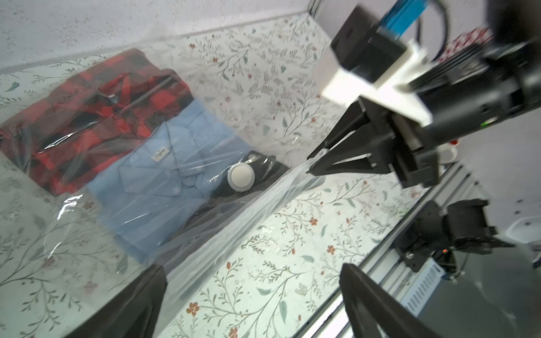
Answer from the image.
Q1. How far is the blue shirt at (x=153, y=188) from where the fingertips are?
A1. 336 millimeters

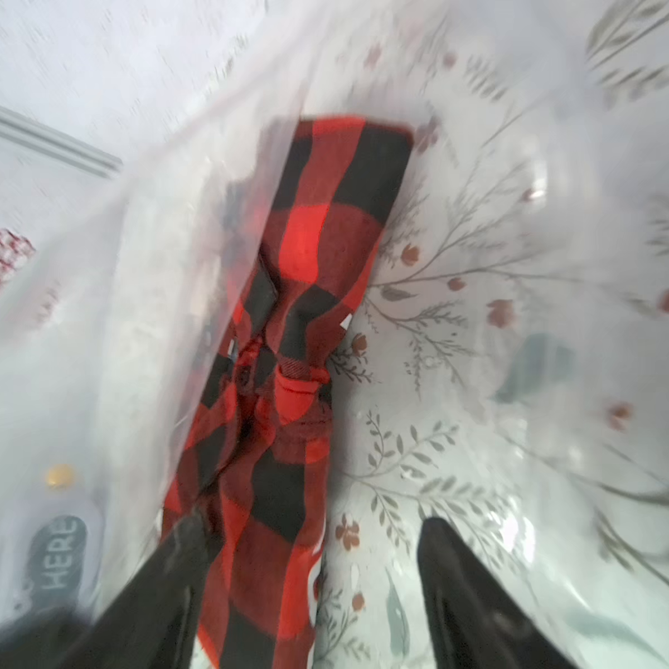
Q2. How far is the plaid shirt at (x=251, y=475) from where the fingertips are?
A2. 111 millimeters

